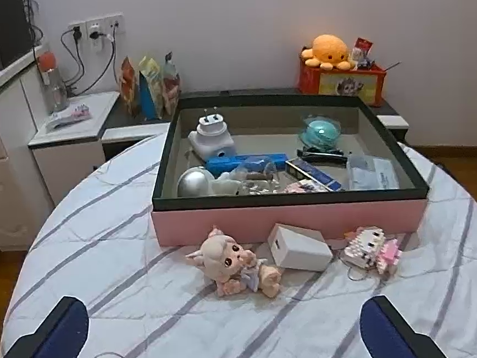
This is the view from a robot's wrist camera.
Query: If the white rectangular block at pixel (298, 248) is tapped gently on its left side as the camera sees it, so it shifts a bit, are the silver ball and the white rectangular block at pixel (298, 248) further apart or closer together afterwards?
Result: further apart
Query: Putting the white rectangular block at pixel (298, 248) and the silver ball in a lunchbox without changing their sideways order in the image, on which side does the white rectangular block at pixel (298, 248) end up: left or right?
Result: right
Query: A curtain is raised over the photo from its bottom edge. Which of the blue bar or the white rectangular block at pixel (298, 248) gets covered first?
Result: the white rectangular block
Query: If a printer prints this photo starting from its top edge, which of the white rectangular block at pixel (298, 248) or the blue bar gets printed first?
Result: the blue bar
